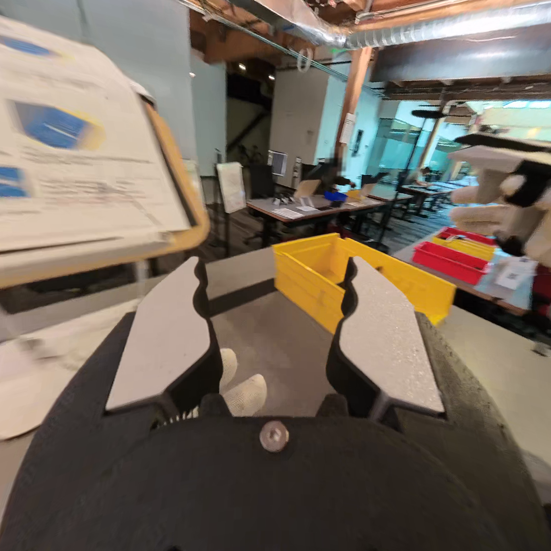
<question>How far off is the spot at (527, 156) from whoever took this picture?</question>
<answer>That's 23.6 centimeters.</answer>
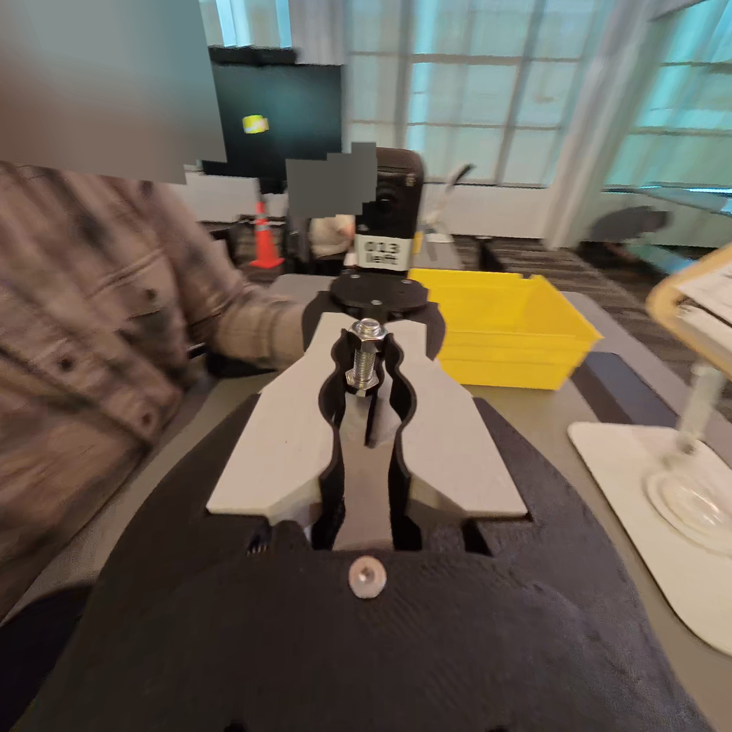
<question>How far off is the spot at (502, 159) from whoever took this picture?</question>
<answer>That's 448.0 centimeters.</answer>
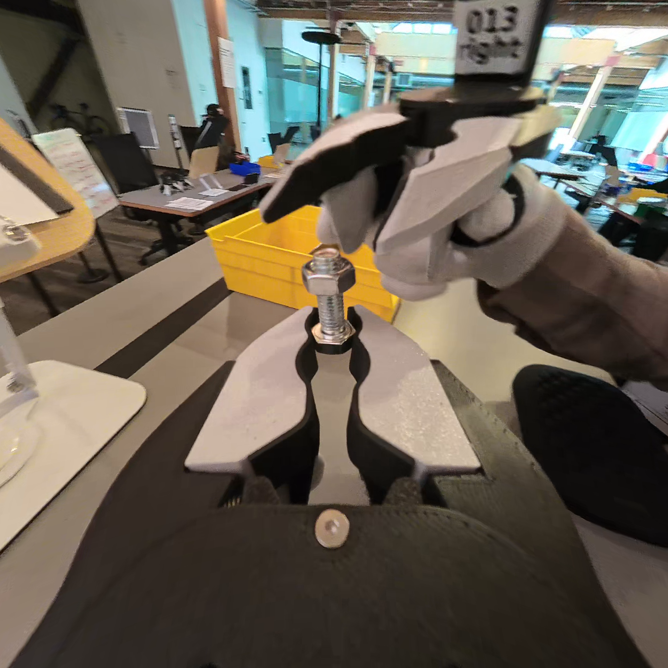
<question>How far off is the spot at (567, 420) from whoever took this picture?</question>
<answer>That's 29.2 centimeters.</answer>
